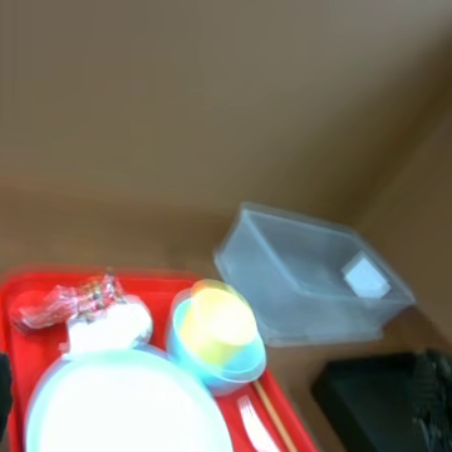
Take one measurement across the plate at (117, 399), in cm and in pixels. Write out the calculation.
Actual span ≈ 17.0 cm
Edge pixels: (33, 400), (212, 400)
Span in pixels = 212 - 33 = 179 px
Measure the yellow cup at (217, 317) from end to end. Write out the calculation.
Actual span ≈ 8.2 cm
Edge pixels: (187, 348), (239, 296)
Span in pixels = sqrt((239 - 187)^2 + (348 - 296)^2) = 74 px
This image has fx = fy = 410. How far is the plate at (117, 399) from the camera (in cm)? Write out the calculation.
Distance = focal length * actual span / span in pixels = 410 * 17.0 / 179 = 38.9 cm
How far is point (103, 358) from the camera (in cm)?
39.5
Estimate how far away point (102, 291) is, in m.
0.470
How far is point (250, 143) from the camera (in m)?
0.740
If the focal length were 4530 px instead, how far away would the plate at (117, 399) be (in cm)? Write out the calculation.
Distance = focal length * actual span / span in pixels = 4530 * 17.0 / 179 = 430.2 cm
